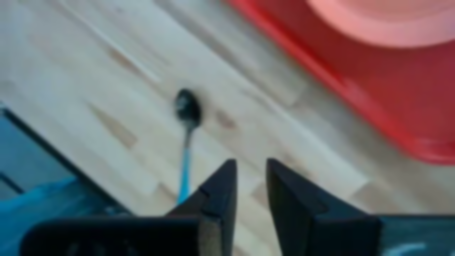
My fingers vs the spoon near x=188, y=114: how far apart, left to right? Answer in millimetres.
71 millimetres to the left.
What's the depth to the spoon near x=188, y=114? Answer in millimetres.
Approx. 324 millimetres.
